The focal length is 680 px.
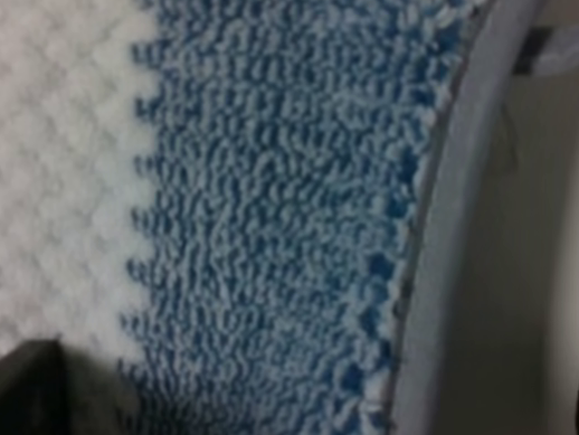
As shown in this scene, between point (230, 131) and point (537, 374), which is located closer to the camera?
point (230, 131)

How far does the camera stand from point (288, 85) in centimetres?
9.7

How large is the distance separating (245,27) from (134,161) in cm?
2.6

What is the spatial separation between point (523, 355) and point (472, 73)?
5.5cm

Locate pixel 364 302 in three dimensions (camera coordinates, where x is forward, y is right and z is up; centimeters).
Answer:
(9.5, 1.1, -1.2)

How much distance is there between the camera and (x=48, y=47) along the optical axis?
0.343ft

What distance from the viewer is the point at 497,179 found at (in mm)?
118

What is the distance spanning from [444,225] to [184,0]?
49mm

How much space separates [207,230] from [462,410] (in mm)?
58

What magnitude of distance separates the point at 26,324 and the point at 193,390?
0.100ft

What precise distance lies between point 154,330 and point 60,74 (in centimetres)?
4.2

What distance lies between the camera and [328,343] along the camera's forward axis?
0.323 feet

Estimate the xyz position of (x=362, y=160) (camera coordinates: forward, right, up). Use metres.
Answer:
(0.094, 0.010, 0.008)

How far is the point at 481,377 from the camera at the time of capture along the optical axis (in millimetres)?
122

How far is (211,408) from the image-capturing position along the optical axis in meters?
0.107

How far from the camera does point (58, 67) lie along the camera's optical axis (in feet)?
0.343

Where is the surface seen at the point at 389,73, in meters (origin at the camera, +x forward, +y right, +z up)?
(0.091, 0.013, 0.019)

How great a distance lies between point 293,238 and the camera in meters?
0.100

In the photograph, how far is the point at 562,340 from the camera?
0.387ft
